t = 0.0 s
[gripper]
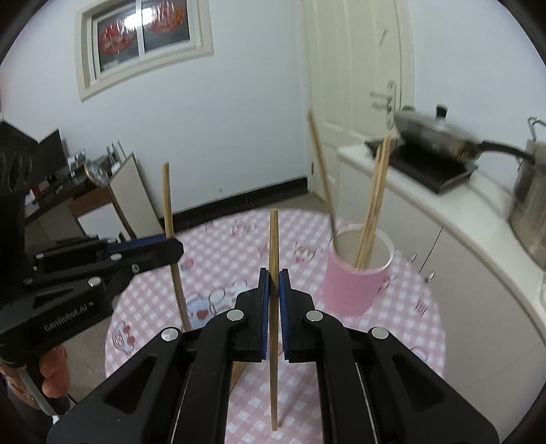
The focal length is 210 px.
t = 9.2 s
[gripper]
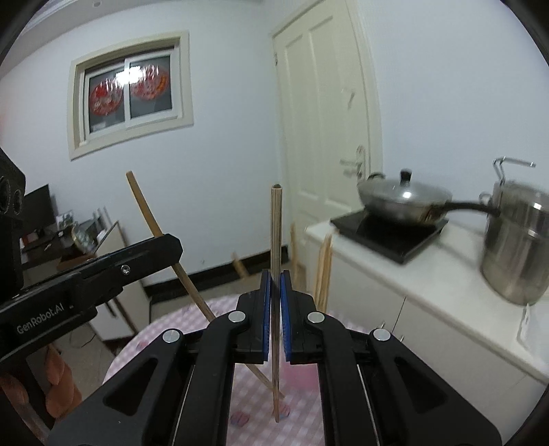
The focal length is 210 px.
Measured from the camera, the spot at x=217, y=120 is 55 inches away.
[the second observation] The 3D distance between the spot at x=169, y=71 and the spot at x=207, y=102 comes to 18 inches.
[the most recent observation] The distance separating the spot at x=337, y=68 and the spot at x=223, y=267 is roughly 66 inches.
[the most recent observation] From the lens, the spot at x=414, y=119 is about 25 inches away.
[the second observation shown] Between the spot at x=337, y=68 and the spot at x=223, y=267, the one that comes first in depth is the spot at x=337, y=68.
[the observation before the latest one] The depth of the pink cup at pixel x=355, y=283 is 9 inches.
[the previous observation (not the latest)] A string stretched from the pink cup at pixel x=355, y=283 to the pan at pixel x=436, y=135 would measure 17 inches.
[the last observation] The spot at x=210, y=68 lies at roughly 49 inches from the camera.
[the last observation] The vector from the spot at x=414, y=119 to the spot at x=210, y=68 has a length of 56 inches.
